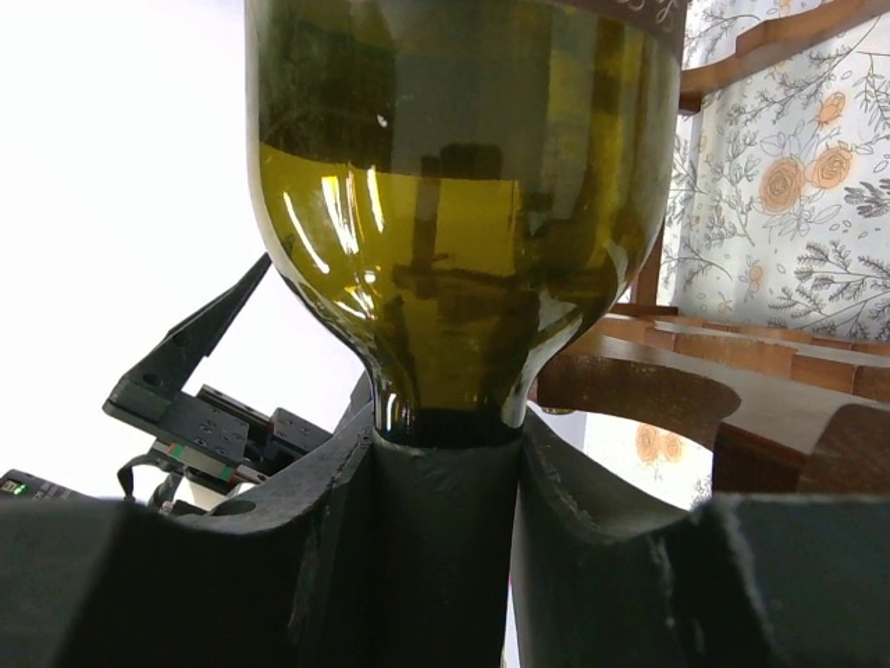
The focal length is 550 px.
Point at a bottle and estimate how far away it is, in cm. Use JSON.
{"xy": [459, 159], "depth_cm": 8.0}
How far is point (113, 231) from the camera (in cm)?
60.4
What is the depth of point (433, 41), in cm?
7.5
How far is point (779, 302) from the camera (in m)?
0.392
